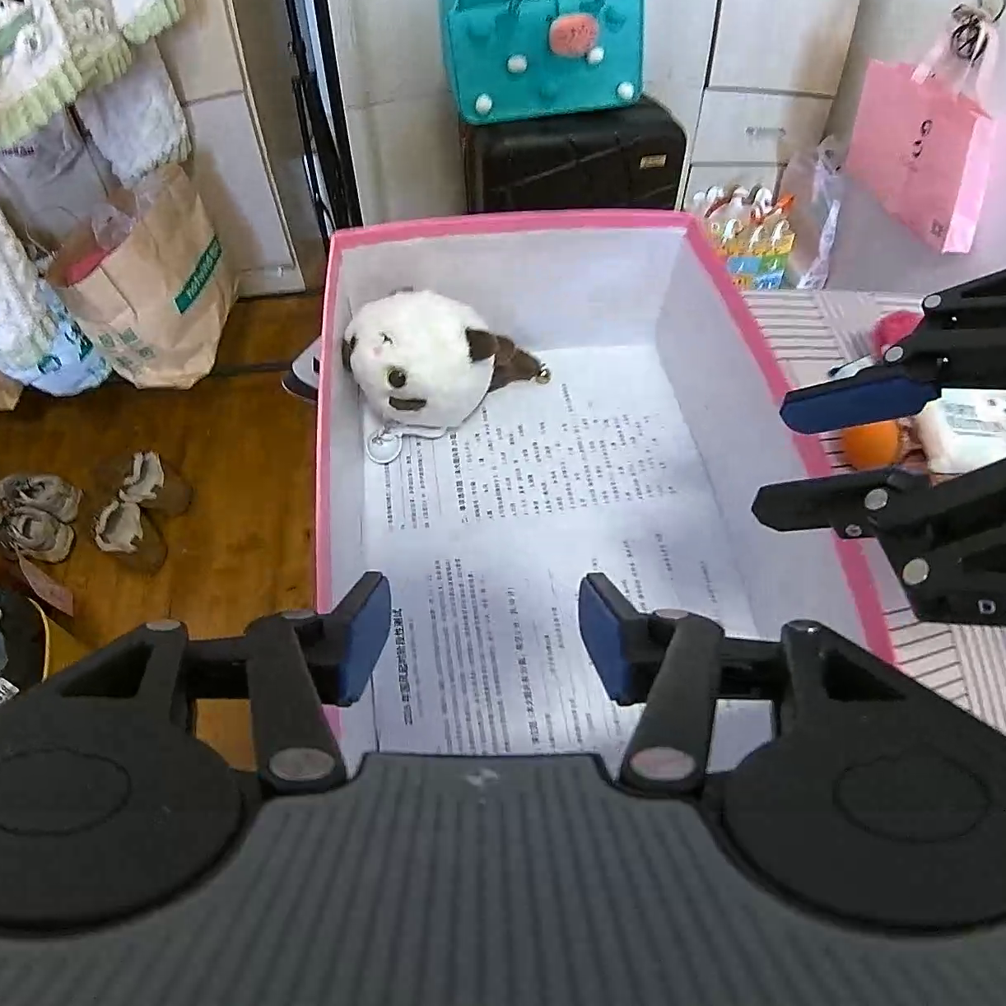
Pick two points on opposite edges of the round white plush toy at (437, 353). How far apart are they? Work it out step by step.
Real span: about 7.5 cm
Endpoints: (407, 292), (468, 415)
Apparent span = sqrt((468 - 407)^2 + (415 - 292)^2) = 137 px
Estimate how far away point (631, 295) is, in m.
0.364
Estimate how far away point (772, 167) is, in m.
1.171
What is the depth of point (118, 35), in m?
0.650
